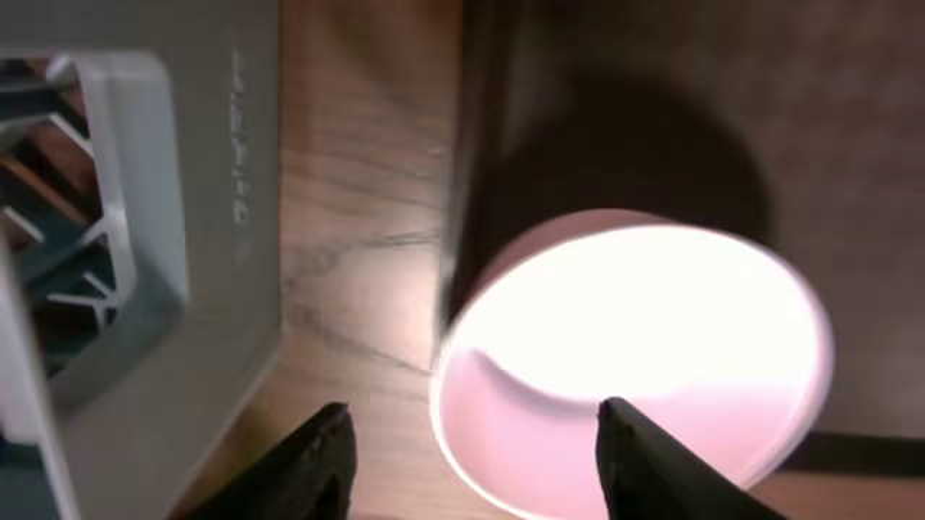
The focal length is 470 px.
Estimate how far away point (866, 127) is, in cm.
15.8
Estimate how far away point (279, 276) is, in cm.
18.1
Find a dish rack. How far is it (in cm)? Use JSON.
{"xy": [139, 254], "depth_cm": 10.7}
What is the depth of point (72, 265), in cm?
15.4
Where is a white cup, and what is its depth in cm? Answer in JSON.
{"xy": [630, 305], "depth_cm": 17.9}
